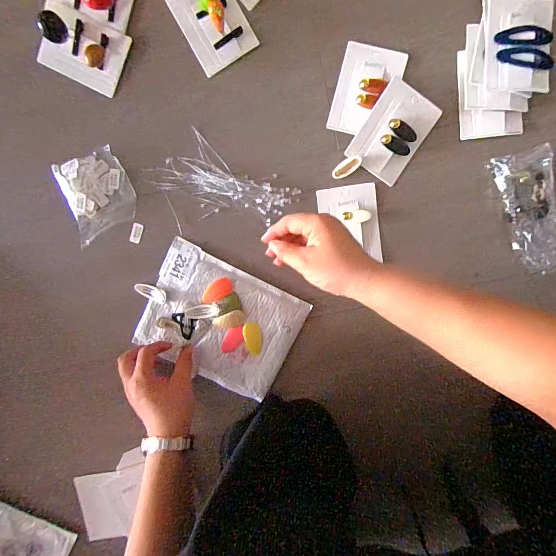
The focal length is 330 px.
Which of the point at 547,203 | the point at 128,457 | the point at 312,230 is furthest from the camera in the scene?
the point at 128,457

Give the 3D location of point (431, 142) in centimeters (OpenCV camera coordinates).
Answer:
(19.2, -17.0, 42.0)

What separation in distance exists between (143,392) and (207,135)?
32.1 cm

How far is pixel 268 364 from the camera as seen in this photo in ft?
1.471

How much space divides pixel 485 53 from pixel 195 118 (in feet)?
1.151

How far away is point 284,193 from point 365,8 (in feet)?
0.789

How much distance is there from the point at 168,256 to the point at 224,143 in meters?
0.164

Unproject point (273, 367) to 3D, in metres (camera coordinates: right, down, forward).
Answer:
(-0.006, 0.120, 0.449)

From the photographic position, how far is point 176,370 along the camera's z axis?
0.411 m

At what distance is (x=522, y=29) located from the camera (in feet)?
1.237

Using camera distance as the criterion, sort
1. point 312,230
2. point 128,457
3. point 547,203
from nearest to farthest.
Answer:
point 312,230 < point 547,203 < point 128,457

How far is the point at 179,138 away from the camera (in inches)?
16.98

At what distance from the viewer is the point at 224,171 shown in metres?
0.426

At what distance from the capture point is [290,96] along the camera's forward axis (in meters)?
0.417

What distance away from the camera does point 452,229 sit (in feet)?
1.419

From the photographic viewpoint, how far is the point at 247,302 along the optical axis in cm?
44.3

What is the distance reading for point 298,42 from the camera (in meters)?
0.411

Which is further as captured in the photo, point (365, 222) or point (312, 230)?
point (365, 222)

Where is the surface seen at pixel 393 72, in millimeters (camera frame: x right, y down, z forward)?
(140, -248, 404)

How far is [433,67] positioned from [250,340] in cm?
40.9

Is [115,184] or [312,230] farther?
[115,184]

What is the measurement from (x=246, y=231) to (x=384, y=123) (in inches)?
8.39

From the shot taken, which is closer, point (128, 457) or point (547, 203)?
point (547, 203)
